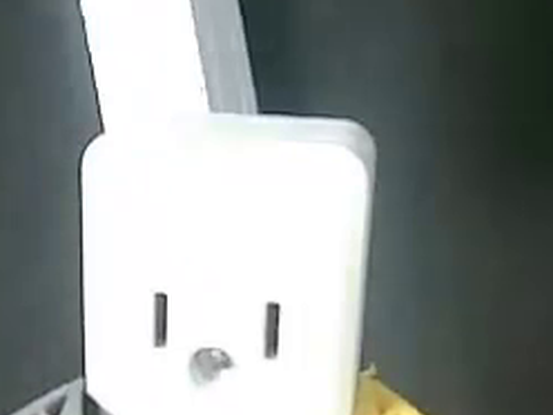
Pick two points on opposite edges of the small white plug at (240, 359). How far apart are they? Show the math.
Actual size ≈ 3.2 cm
Edges: (85, 359), (357, 359)
Size in the image = 357 - 85 = 272 px
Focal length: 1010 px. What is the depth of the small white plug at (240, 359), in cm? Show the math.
Depth = focal length · actual size / size in the image = 1010 · 3.2 / 272 = 11.9 cm
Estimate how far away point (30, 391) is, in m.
0.235
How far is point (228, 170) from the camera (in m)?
0.109
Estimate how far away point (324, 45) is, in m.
0.188
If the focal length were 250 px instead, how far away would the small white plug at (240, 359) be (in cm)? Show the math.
Depth = focal length · actual size / size in the image = 250 · 3.2 / 272 = 2.9 cm
